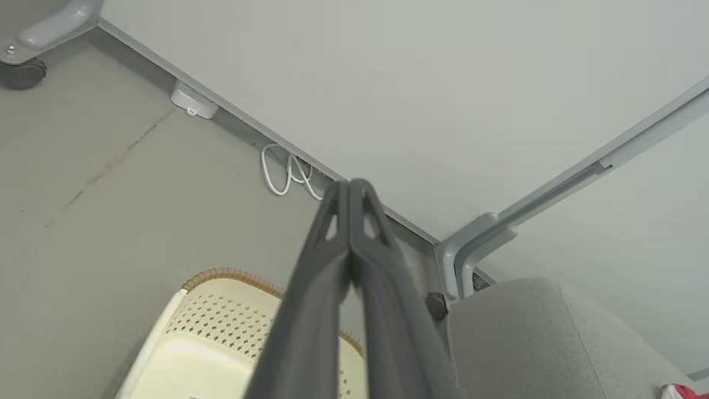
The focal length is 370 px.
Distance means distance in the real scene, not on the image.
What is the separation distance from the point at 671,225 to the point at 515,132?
20.01 inches

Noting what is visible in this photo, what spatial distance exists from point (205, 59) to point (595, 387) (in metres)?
0.828

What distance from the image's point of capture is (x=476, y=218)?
934mm

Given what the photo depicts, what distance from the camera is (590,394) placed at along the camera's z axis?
0.500m

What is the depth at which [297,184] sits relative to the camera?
871mm

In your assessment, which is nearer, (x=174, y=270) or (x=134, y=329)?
(x=134, y=329)

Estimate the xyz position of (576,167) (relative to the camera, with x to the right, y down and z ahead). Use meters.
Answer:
(0.497, -0.072, 0.808)

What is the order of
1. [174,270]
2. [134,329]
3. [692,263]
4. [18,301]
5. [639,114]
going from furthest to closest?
1. [692,263]
2. [639,114]
3. [174,270]
4. [134,329]
5. [18,301]

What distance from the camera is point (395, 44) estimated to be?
649 millimetres

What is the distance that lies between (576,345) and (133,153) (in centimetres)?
77.6

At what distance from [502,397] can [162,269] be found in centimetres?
54.6

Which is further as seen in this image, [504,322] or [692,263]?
[692,263]

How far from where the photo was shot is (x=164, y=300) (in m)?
0.540

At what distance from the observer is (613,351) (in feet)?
1.846

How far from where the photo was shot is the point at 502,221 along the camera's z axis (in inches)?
36.91

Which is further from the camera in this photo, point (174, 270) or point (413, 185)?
point (413, 185)

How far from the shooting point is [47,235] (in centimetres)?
48.3

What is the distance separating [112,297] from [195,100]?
16.90 inches

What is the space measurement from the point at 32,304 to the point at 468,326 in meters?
0.657

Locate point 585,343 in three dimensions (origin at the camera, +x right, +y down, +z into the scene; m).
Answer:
(0.344, 0.214, 0.556)

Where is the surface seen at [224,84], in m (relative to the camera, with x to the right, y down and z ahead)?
(-0.261, -0.232, 0.724)

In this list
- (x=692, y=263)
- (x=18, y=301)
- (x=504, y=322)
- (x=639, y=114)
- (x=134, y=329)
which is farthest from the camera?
(x=692, y=263)

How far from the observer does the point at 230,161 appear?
0.773 metres
